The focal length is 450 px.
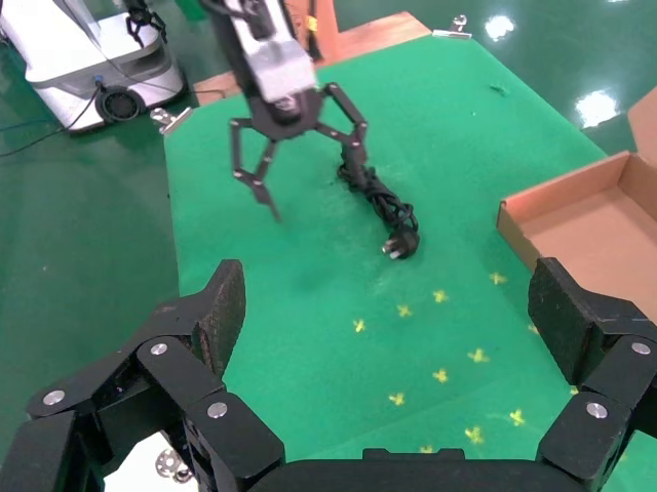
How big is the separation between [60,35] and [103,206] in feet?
2.369

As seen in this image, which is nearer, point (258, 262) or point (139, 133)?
point (258, 262)

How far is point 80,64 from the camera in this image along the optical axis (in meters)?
1.926

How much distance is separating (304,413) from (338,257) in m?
0.194

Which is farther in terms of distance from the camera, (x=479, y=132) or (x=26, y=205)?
(x=26, y=205)

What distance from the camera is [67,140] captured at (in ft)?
7.178

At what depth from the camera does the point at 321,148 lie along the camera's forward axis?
695mm

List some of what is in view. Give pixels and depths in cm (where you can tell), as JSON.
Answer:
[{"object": "cable", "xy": [385, 200]}, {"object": "box", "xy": [642, 246], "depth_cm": 48.6}]

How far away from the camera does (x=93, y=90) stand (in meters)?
2.011

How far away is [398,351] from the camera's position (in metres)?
0.464

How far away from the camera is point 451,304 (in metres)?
0.490

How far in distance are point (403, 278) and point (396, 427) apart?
6.80 inches

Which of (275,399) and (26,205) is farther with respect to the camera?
(26,205)

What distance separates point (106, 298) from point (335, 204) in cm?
128.2

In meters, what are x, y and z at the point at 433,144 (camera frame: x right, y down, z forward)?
(0.157, -0.152, 0.658)

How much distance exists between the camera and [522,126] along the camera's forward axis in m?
0.654

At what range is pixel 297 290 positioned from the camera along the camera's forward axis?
53.3cm

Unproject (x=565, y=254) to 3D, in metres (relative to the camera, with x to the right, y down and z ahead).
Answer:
(0.276, 0.010, 0.501)
